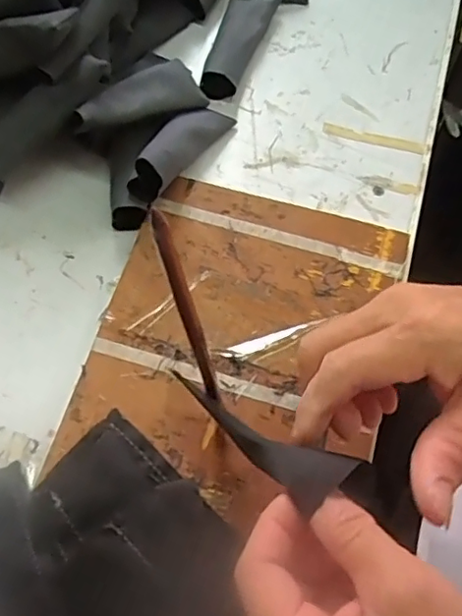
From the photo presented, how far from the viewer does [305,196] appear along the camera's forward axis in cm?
42.2

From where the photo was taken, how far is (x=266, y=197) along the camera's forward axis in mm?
417

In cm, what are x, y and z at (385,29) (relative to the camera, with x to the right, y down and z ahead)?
(12.8, -23.0, 47.5)

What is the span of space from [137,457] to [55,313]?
0.115m

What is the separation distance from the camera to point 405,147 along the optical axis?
0.438 meters

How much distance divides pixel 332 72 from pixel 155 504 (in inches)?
13.85

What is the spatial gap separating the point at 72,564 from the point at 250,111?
1.101 ft

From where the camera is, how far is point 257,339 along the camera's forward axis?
369mm

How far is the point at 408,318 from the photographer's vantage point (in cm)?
22.1

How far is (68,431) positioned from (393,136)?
1.031 feet

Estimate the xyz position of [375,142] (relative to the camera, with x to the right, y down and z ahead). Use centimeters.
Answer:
(10.9, -12.6, 43.9)

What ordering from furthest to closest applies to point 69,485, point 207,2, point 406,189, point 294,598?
1. point 207,2
2. point 406,189
3. point 69,485
4. point 294,598

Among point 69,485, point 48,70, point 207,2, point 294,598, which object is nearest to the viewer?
point 294,598

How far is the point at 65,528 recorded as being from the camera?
31.9 centimetres

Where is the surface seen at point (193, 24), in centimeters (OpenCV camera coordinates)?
(-3.2, -23.9, 47.9)

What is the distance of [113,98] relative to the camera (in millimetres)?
392

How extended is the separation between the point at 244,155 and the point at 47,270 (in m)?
0.167

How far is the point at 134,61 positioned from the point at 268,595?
0.386 metres

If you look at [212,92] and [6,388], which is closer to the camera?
[6,388]

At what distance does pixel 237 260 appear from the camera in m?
0.390

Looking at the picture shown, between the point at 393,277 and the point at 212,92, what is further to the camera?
the point at 212,92

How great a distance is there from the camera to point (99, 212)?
1.362 feet
